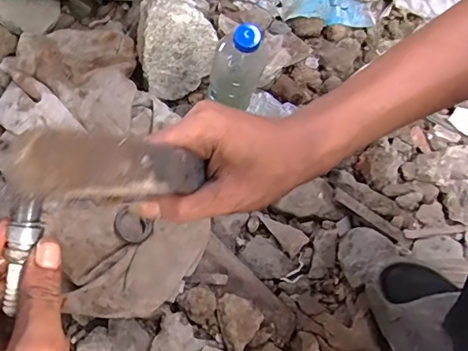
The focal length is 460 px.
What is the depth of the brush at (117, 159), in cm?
23.6
